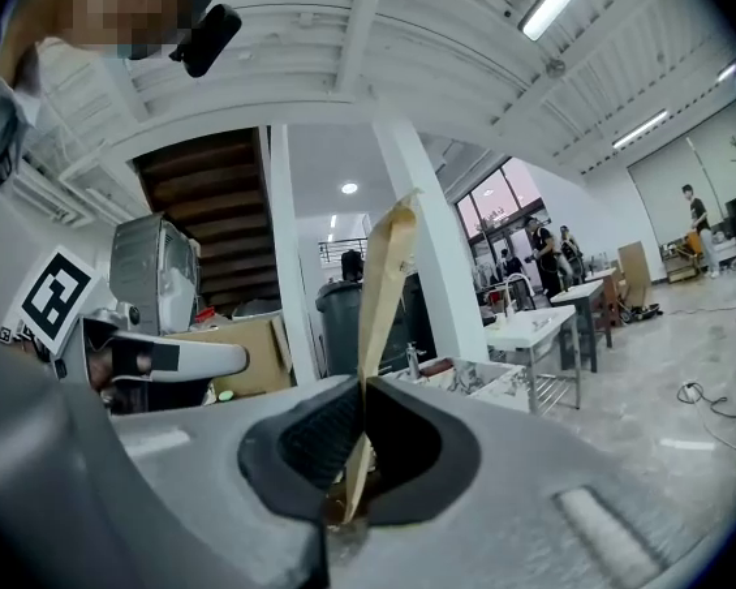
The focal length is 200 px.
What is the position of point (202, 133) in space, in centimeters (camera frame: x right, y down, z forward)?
(-128.9, -123.1, 96.0)

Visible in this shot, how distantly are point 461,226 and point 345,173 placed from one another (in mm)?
4665

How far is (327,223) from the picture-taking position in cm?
673.5

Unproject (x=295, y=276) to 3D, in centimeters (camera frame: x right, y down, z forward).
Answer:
(-40.9, -9.6, 105.8)

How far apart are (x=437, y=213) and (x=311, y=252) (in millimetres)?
1737

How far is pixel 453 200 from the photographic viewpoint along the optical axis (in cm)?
670.4

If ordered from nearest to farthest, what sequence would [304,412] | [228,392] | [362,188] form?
[304,412] → [228,392] → [362,188]

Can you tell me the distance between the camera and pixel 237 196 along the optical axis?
5.340 feet

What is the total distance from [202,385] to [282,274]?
99.9cm

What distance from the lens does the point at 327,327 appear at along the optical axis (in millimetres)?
1231

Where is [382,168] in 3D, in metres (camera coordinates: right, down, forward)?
(0.482, -4.046, 5.635)

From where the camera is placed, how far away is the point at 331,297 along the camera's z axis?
47.60 inches

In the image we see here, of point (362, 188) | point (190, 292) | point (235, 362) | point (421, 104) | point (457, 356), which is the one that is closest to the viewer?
point (235, 362)

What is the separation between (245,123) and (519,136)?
3.246 m

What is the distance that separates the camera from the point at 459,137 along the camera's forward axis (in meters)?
1.640

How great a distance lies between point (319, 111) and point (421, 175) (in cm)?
97.8

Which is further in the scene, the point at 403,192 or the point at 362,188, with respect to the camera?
the point at 362,188

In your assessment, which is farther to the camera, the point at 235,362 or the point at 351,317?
the point at 351,317

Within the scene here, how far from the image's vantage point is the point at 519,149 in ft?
6.362

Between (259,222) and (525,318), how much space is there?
2.609 m

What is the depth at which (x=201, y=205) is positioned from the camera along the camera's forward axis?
1.521 meters

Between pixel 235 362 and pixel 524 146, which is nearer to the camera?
pixel 235 362

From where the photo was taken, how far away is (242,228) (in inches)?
71.82
